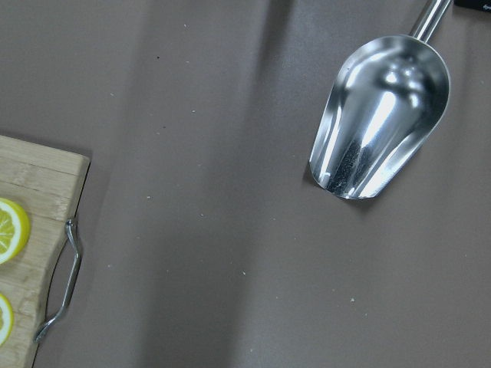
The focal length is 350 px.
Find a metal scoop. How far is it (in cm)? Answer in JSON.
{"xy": [380, 130], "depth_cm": 31.4}
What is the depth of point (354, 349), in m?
0.323
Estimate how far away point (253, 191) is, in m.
0.343
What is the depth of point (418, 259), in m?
0.329
